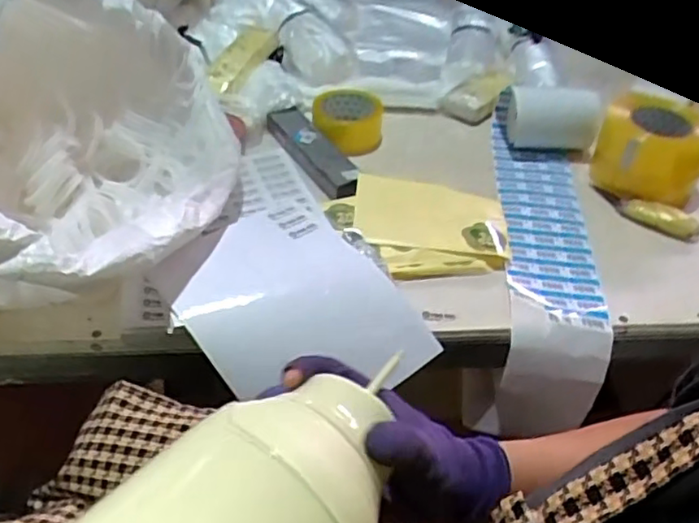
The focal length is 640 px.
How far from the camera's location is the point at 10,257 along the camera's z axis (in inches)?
19.71

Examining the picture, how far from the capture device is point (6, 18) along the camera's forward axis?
1.863 feet

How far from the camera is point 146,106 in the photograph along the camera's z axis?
73.1cm

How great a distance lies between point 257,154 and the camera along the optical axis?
806mm

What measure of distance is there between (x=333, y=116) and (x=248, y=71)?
6.72 inches

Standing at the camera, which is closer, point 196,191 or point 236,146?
point 196,191

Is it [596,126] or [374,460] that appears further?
[596,126]

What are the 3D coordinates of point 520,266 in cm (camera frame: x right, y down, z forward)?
(19.7, 0.6, 73.3)

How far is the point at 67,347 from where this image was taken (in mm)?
636

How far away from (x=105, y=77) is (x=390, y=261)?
365 millimetres

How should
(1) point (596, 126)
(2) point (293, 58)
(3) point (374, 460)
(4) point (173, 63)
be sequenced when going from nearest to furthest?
(3) point (374, 460) < (4) point (173, 63) < (1) point (596, 126) < (2) point (293, 58)

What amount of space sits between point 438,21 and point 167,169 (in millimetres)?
578

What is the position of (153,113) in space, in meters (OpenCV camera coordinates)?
(-0.230, -0.174, 0.743)

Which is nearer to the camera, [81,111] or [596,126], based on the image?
[81,111]

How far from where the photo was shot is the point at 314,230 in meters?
0.708

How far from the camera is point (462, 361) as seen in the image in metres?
0.696

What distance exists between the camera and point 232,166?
0.724 m

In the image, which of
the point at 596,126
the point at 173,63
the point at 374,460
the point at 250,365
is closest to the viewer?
the point at 374,460

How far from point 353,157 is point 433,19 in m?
0.354

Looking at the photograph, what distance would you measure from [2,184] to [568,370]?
1.958 ft

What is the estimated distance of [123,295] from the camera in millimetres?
662

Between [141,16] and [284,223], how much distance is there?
272mm

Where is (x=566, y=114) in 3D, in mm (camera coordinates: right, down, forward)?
(288, -194, 841)
